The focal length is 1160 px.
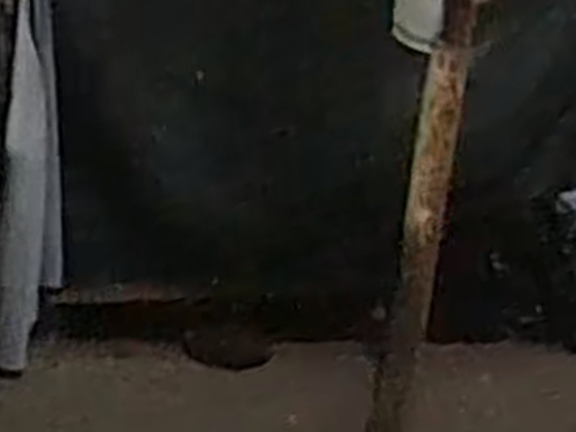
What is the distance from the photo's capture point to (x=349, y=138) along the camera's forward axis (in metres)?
1.87

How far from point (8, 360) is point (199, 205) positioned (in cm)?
43.7

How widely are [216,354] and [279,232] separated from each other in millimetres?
244

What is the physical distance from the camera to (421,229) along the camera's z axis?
1925mm

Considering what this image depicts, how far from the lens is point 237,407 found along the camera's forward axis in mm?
1989

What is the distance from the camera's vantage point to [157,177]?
1.95 meters

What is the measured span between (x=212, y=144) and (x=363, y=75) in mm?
279

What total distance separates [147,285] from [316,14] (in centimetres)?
56.8

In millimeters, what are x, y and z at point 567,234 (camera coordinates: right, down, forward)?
(551, 33, 2371)

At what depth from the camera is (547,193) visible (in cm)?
240.0

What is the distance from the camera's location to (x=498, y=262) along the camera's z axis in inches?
96.71

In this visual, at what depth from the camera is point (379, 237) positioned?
1.94 metres

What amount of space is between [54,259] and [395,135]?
1.886 feet

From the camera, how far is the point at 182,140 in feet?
6.33

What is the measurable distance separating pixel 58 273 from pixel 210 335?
12.60 inches

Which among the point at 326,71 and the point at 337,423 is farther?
the point at 337,423

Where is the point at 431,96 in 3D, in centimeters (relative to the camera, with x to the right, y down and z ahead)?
(22.4, -18.9, 184.3)

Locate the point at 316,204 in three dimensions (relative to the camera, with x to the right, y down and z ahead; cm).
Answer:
(4.6, -1.9, 189.0)

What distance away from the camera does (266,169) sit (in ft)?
6.20
